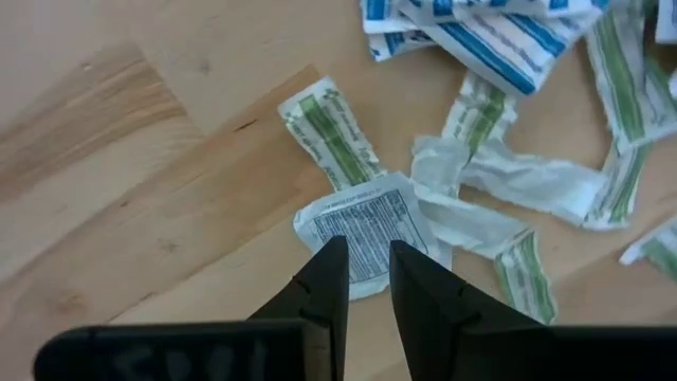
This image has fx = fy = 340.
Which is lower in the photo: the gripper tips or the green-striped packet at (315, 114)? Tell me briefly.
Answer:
In the photo, the gripper tips appear lower than the green-striped packet at (315, 114).
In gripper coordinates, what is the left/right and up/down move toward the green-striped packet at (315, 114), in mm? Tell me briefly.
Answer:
Shift 20 millimeters left and 40 millimeters up.
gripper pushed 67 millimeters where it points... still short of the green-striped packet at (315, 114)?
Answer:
No.
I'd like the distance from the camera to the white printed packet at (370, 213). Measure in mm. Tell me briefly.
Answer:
It's roughly 137 millimeters from the lens.
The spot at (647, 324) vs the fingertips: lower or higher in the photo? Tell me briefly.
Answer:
The spot at (647, 324) is lower in the photo.
